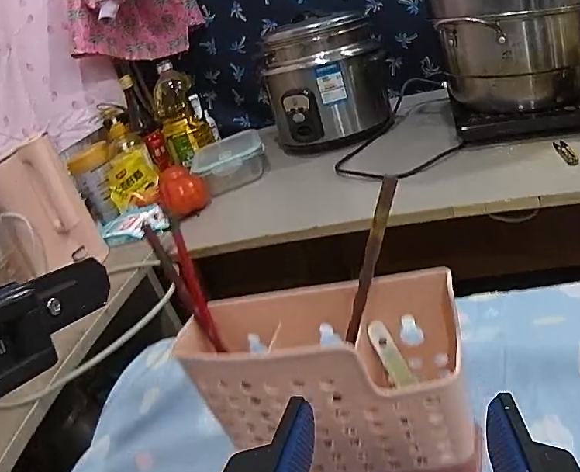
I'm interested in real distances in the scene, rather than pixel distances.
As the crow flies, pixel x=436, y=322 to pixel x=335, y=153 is 26.5 inches.
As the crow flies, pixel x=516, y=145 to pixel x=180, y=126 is 28.2 inches.
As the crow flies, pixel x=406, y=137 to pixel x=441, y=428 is 28.2 inches.
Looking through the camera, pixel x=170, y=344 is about 23.3 inches away.
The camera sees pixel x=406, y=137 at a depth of 35.6 inches.
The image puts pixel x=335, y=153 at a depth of 36.9 inches.
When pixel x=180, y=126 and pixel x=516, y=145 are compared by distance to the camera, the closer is pixel x=516, y=145.
